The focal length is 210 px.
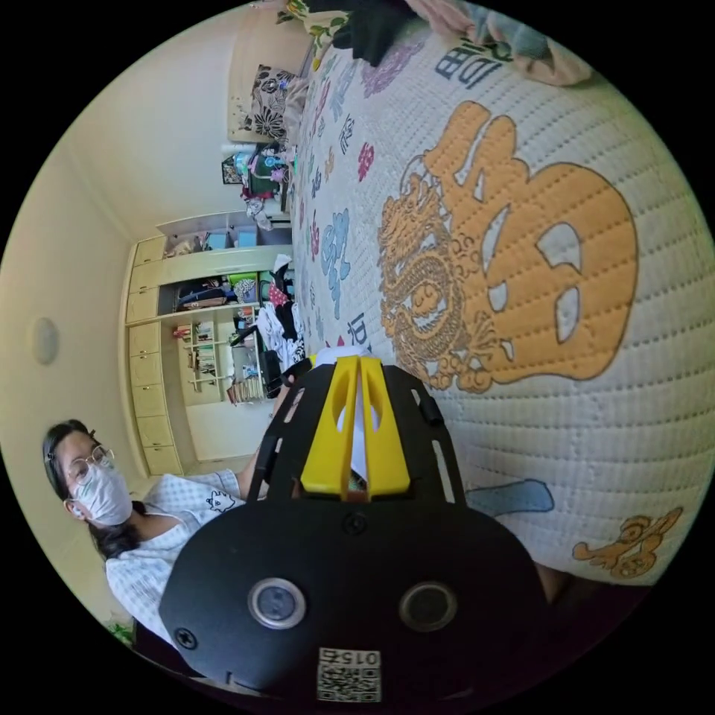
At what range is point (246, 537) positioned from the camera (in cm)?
3.8

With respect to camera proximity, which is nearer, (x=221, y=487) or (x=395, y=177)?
(x=395, y=177)

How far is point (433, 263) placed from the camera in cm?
11.6

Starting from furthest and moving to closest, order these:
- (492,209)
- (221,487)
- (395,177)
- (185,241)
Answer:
(185,241) > (221,487) > (395,177) > (492,209)

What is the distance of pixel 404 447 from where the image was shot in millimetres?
69

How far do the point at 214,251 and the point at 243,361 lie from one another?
1.517 meters

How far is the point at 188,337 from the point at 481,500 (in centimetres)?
337.1

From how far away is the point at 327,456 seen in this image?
2.62 inches

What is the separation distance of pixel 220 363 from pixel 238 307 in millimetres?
876

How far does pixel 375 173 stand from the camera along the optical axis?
0.155 m

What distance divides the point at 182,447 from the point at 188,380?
3.079ft

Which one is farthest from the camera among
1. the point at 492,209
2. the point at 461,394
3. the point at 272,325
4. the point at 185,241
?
the point at 185,241

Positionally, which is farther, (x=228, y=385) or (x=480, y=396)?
(x=228, y=385)

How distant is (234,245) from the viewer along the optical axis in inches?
91.54

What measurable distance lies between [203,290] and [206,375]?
114.4 centimetres

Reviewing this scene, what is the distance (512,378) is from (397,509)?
0.240ft

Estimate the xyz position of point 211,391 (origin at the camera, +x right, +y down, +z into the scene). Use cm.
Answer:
(-200.1, 41.0, 253.6)

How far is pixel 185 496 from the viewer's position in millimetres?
323

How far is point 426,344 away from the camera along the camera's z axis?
0.441ft

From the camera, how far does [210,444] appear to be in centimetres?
248.1

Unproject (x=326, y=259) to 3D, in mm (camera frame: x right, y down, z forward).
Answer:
(-48, -178, 339)

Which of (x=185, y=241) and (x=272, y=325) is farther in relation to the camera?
(x=185, y=241)

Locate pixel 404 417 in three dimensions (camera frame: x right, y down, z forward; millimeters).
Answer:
(20, 22, 80)
